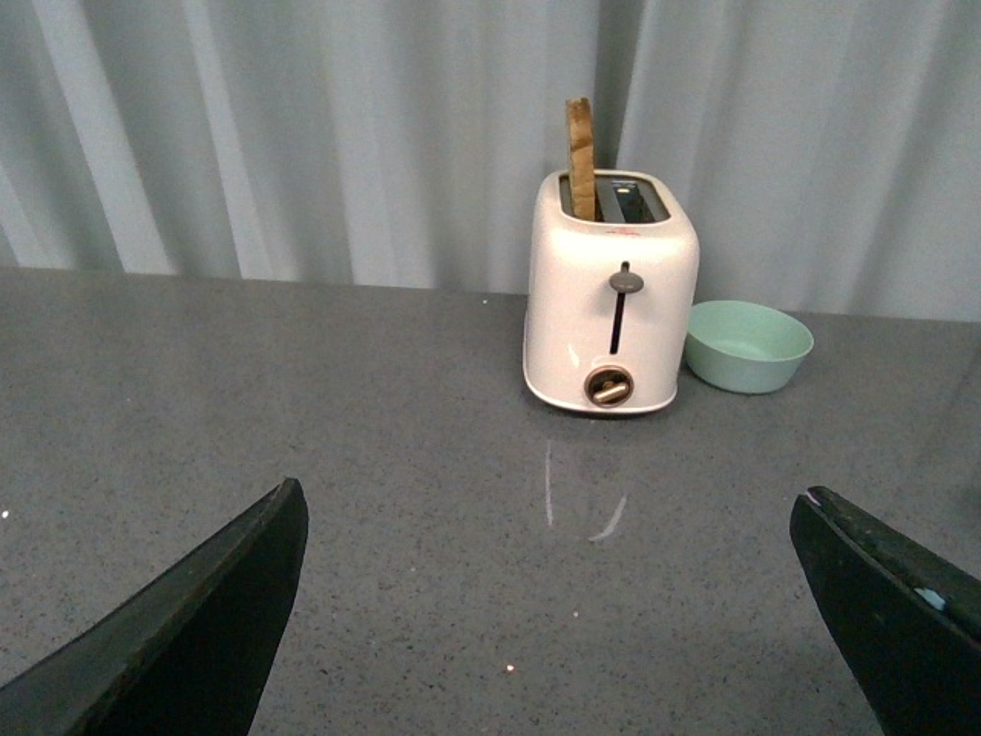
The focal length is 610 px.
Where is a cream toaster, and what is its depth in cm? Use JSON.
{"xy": [610, 282], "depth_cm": 44.0}
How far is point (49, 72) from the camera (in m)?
0.665
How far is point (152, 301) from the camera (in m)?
0.728
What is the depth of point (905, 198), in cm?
65.7
